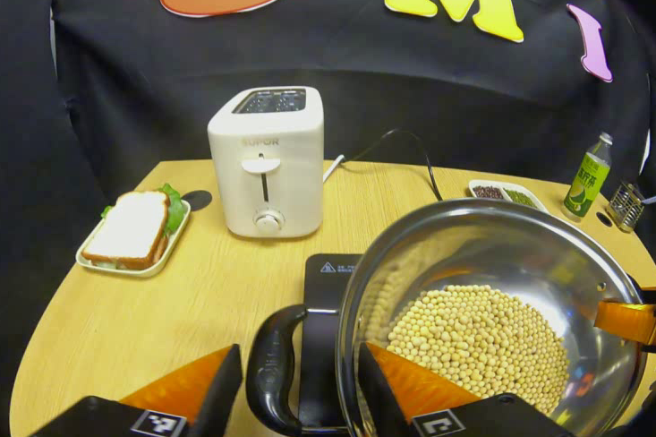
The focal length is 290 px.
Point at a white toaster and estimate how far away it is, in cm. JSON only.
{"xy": [267, 126], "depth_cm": 25.5}
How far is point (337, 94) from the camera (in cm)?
50.0
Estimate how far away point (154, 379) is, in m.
0.202
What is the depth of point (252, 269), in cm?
31.5
